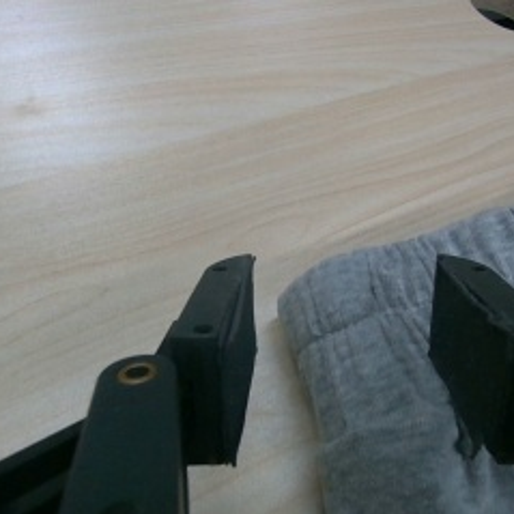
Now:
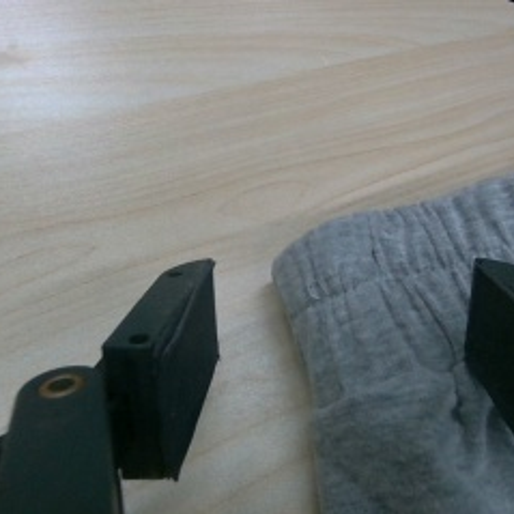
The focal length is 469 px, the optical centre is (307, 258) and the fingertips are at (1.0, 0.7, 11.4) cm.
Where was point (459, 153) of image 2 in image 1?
[460, 182]
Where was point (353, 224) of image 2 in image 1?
[352, 261]
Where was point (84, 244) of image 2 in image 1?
[98, 285]
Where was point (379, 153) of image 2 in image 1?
[381, 185]
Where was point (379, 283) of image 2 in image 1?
[379, 319]
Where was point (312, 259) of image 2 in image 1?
[314, 296]
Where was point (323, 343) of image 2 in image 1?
[326, 378]
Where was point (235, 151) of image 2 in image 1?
[241, 189]
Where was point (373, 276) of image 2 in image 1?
[372, 311]
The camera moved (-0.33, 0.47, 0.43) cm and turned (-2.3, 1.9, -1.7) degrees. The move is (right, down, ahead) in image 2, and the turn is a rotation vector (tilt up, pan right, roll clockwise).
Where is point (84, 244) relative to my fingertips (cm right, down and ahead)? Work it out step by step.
Same point in image 1: (98, 285)
Lens distortion: small
With the camera's turn undone = (98, 285) rotated by (2.3, -1.9, 1.7) degrees = (79, 260)
Parallax in y = 260 - 244 = 16 px
Pixels from centre = 260 - 258 = 2 px
Depth = (focal length * move down - pixels from centre * move ahead) / parallax = (469 * 0.47 - 2 * 0.43) / 16 = (220.43 - 0.86) / 16 = 219.57 / 16 = 13.7 cm
Right of the camera = (x - centre x) * depth / focal length = (84 - 307) * 13.7 / 469 = -6.5 cm
Down from the camera = (y - centre y) * depth / focal length = (244 - 258) * 13.7 / 469 = -0.4 cm
Offset = (right, down, depth) - fingertips = (-6.5, -0.4, 13.7) - (1.0, 0.7, 11.4) = (-7.5, -1.1, 2.3) cm
Is that point where the fingertips would close? no
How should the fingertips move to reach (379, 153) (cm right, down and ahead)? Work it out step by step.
Same point in image 1: (381, 185)
Lens distortion: small
With the camera's turn undone = (381, 185) rotated by (2.3, -1.9, 1.7) degrees = (368, 168)
Parallax in y = 168 - 153 = 15 px
Pixels from centre = 168 - 258 = -90 px
Depth = (focal length * move down - pixels from centre * move ahead) / parallax = (469 * 0.47 - (-90) * 0.43) / 15 = (220.43 - (-38.7)) / 15 = 259.13 / 15 = 17.3 cm
Right of the camera = (x - centre x) * depth / focal length = (379 - 307) * 17.3 / 469 = 2.7 cm
Down from the camera = (y - centre y) * depth / focal length = (153 - 258) * 17.3 / 469 = -3.9 cm
Offset = (right, down, depth) - fingertips = (2.7, -3.9, 17.3) - (1.0, 0.7, 11.4) = (1.7, -4.6, 5.9) cm
Is that point where the fingertips would close? no
